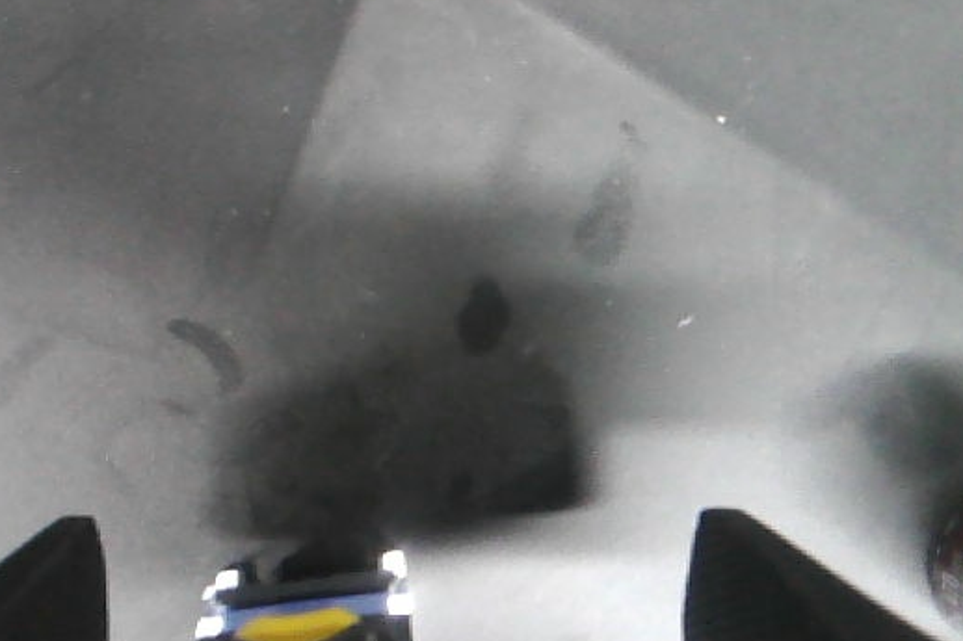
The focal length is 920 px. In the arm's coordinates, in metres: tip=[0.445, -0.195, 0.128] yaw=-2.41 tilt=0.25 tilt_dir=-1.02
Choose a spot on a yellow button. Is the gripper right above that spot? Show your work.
Yellow button: pixel (305, 628)
Spot straight below the gripper: (397, 582)
Offset right in the picture ≈ -0.012 m
Offset up in the picture ≈ -0.001 m
Picture right, in the arm's axes = (cos(yaw), sin(yaw)) = (cos(-2.41), sin(-2.41)) = (-0.744, -0.668)
Picture up, in the arm's axes = (-sin(yaw), cos(yaw)) = (0.668, -0.744)
Move = offset right × picture right + offset up × picture up = -0.012 × (-0.744, -0.668) + (-0.001) × (0.668, -0.744) = (0.008, 0.009) m
Goal = tip + move = (0.445, -0.195) + (0.008, 0.009) = (0.453, -0.186) m
Length of the move = √(0.008² + 0.009²) = 0.012 m
Lined up (within 0.02 m)? 0.012 < 0.02, so yes
